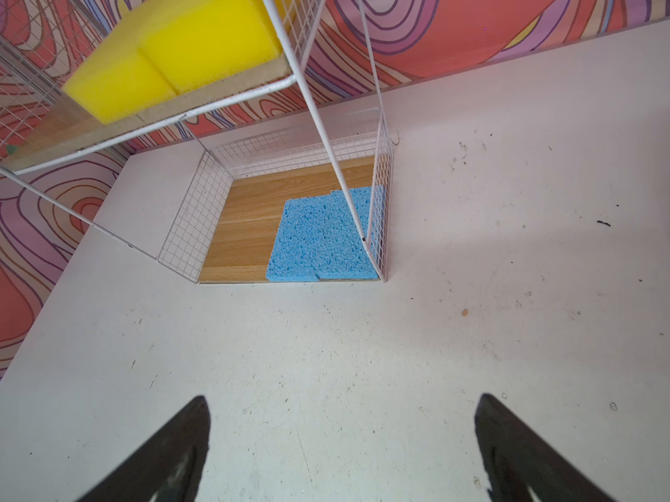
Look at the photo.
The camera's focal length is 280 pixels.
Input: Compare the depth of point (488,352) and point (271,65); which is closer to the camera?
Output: point (271,65)
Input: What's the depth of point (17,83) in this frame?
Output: about 61.1 cm
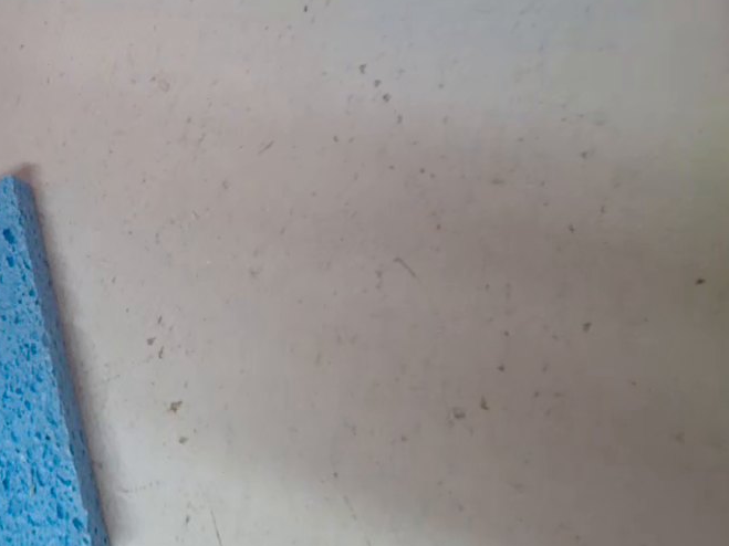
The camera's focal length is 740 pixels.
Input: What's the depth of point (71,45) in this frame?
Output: about 25.2 cm
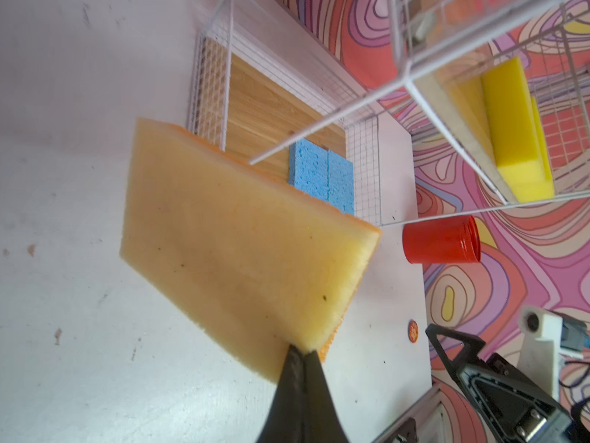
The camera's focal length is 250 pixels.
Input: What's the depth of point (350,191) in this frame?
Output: about 45.2 cm
